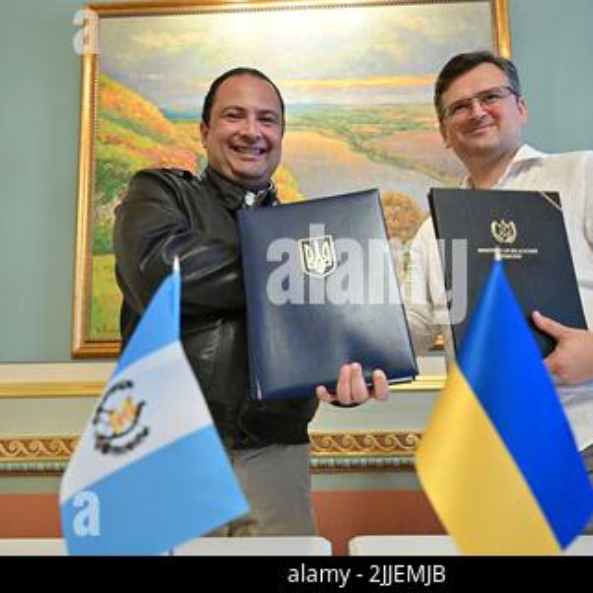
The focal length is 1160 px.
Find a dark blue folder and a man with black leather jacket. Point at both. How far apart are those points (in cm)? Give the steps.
Dark blue folder: pixel (321, 295), depth ~ 184.0 cm
Man with black leather jacket: pixel (221, 295), depth ~ 192.6 cm
Offset across the image ~ 17.0 cm
Depth offset = 192.6 - 184.0 = 8.6 cm
Distance = sqrt(offset across the image**2 + depth offset**2) = sqrt(17.0**2 + 8.6**2) = 19.1 cm
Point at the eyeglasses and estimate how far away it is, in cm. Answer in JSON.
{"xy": [480, 99], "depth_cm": 210.3}
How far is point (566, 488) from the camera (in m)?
1.36
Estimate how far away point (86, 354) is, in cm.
276.6
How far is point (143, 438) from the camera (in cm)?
135.5
